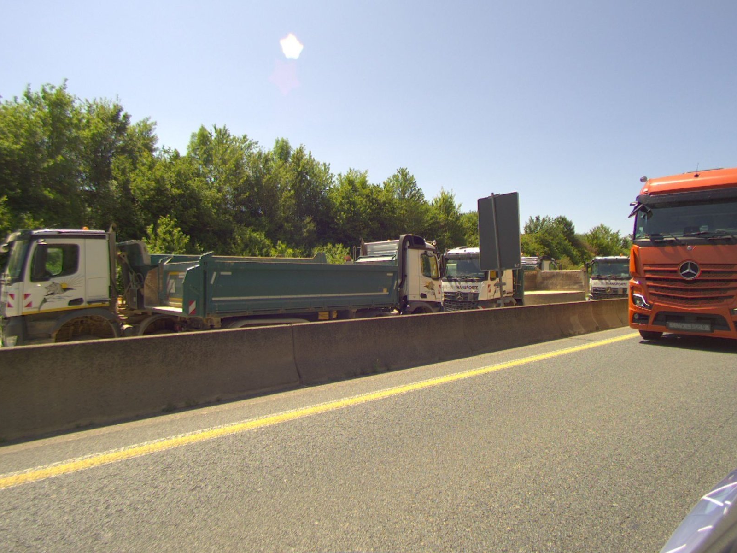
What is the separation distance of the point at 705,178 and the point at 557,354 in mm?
5032

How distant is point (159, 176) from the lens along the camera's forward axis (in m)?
29.2

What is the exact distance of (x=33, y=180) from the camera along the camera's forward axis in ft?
89.7

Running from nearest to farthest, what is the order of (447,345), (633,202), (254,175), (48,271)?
(447,345) → (48,271) → (633,202) → (254,175)

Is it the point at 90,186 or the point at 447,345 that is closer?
the point at 447,345

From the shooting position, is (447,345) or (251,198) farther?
(251,198)

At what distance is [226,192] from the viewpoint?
3468cm

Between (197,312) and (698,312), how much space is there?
10.3 metres

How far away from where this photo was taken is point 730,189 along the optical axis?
9.62 metres

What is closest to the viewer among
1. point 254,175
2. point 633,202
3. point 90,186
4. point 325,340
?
point 325,340

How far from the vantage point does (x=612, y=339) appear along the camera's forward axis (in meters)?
10.9

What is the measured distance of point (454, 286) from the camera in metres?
17.9

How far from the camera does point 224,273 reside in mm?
9652

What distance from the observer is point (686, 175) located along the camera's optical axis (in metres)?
10.2

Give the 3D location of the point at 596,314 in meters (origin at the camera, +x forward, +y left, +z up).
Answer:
(13.37, -6.51, -1.03)

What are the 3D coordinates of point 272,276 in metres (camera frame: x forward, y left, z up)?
(10.49, 2.21, 0.00)

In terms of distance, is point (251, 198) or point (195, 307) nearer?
point (195, 307)

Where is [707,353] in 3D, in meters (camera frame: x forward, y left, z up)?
(9.11, -6.52, -1.43)

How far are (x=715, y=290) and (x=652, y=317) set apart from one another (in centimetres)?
127

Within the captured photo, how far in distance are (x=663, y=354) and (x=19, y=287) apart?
42.9 ft

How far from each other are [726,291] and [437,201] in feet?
145

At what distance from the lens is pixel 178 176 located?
30636mm

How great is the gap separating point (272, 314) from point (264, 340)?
5.26 metres
